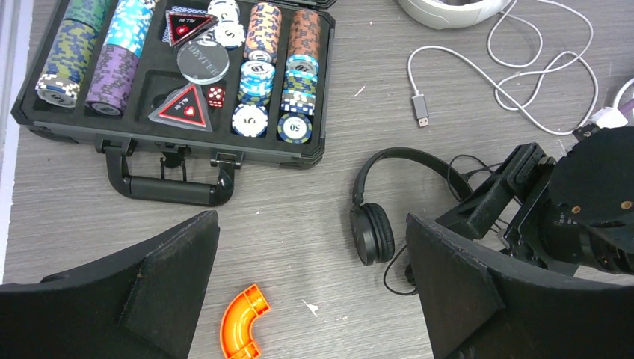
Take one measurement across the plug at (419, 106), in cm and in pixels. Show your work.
True span ≈ 4.7 cm
Edges: (417, 95), (424, 126)
Span in pixels = √((424 − 417)² + (126 − 95)²) = 32 px
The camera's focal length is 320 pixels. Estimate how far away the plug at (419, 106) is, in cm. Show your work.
Depth = focal length × true span / span in pixels = 320 × 4.7 / 32 = 47.0 cm
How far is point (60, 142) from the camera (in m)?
0.383
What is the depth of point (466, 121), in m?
0.465
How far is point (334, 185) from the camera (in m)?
0.413
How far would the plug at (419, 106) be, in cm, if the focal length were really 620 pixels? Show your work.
Depth = focal length × true span / span in pixels = 620 × 4.7 / 32 = 91.1 cm
